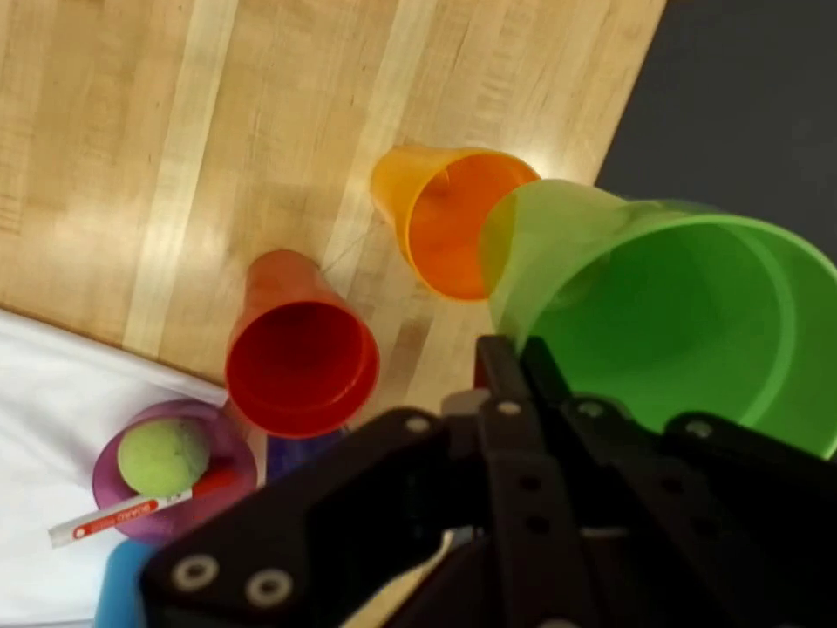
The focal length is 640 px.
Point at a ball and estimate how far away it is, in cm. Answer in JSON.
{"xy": [162, 447], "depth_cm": 45.8}
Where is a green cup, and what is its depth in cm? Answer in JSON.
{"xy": [690, 308], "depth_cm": 22.6}
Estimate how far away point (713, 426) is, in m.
0.12
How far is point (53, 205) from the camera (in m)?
0.45
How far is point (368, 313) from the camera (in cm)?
52.5
